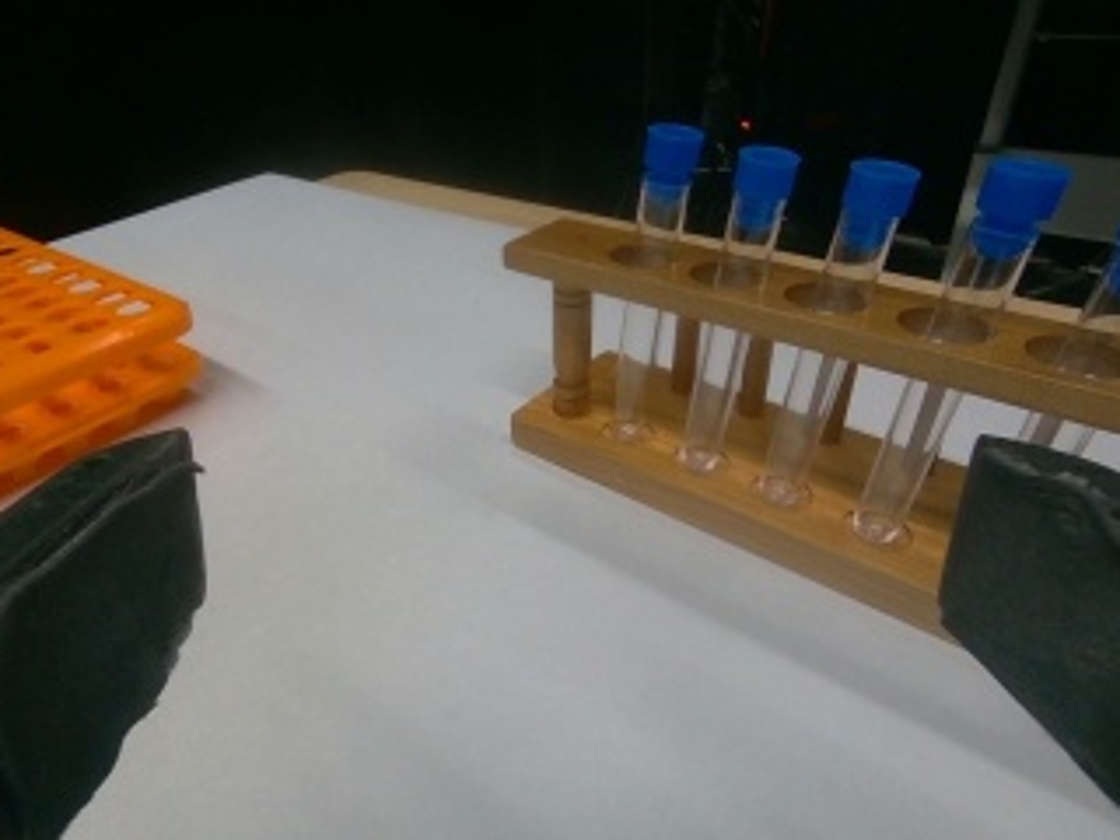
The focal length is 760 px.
Operator: please estimate depth for the blue cap @ (883, 180)
Round it.
Robot: 19 centimetres.
Operator: Compared to 2.9 centimetres, is the blue cap @ (883, 180) wider? Return a boolean.
Robot: False
